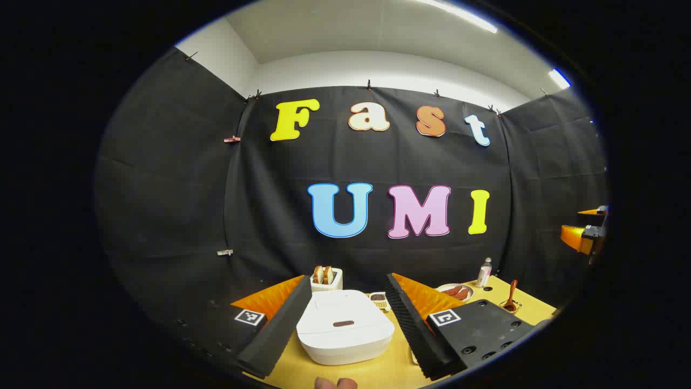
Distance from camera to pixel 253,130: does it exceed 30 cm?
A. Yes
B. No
A
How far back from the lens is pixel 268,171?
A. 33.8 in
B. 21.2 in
A
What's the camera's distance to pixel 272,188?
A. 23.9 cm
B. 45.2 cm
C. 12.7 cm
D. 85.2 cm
D
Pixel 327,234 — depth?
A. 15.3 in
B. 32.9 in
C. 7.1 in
B
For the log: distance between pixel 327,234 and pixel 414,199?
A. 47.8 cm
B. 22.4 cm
A
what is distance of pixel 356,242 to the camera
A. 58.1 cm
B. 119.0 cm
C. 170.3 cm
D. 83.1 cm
D
